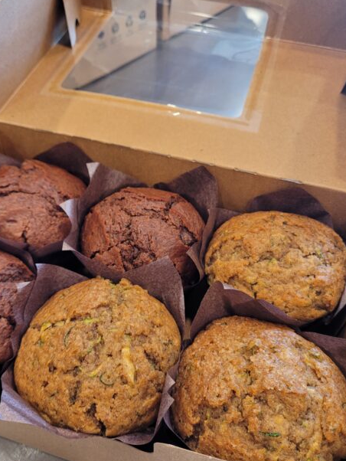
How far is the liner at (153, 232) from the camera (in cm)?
32.7
